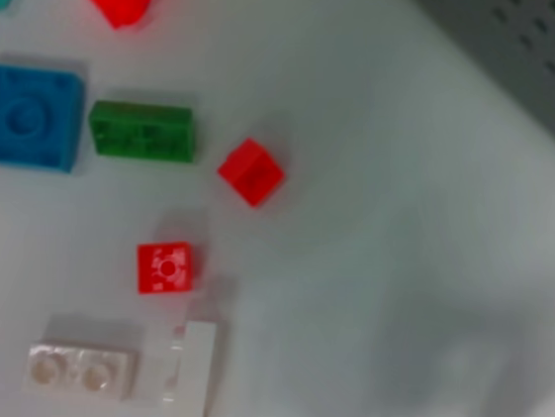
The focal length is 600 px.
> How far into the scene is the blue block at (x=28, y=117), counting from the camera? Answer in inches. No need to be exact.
around 8 in
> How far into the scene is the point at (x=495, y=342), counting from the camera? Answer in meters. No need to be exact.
around 0.20 m
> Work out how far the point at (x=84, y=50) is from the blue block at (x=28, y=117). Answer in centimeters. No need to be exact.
around 3 cm
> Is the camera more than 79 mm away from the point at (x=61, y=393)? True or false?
true
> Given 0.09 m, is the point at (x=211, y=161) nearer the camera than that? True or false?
false
